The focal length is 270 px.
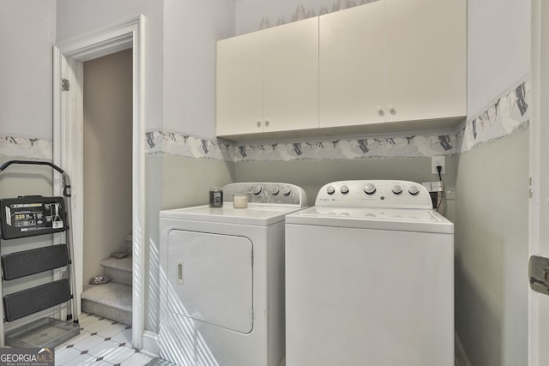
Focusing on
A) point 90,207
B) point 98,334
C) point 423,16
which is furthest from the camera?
point 90,207

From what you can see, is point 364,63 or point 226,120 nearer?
point 364,63

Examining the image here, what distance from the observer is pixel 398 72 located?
1562 millimetres

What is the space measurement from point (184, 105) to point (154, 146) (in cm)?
36

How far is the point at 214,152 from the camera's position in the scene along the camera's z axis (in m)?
2.11

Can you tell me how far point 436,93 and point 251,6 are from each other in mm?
1718

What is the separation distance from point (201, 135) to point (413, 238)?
1.54m

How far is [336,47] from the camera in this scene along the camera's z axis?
1.71 meters

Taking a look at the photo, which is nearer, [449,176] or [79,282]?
[449,176]

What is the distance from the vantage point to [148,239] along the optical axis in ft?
5.60

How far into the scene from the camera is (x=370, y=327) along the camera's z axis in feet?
3.67

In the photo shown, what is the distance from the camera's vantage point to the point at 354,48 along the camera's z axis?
166cm

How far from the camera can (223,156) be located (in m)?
2.24

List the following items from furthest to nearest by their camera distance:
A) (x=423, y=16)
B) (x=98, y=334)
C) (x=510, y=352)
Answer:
(x=98, y=334) > (x=423, y=16) > (x=510, y=352)

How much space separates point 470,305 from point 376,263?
75 cm

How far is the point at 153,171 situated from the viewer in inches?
66.2

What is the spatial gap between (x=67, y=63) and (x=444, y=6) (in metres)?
2.63

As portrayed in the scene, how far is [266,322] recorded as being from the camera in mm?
1304

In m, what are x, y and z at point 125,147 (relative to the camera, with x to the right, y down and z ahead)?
(-1.66, -0.40, 2.96)

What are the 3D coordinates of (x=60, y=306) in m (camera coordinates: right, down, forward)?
(-1.64, 0.95, 2.03)

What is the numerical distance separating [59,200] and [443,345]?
8.02 ft

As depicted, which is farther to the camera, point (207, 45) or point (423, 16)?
point (207, 45)

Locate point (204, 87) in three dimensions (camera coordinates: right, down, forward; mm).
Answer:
(-524, -714, 1989)
